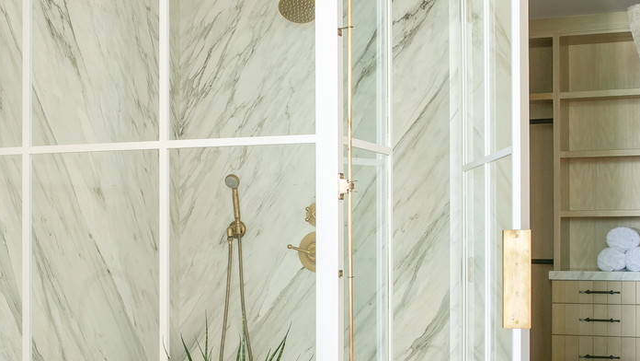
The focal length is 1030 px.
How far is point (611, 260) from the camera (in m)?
6.508
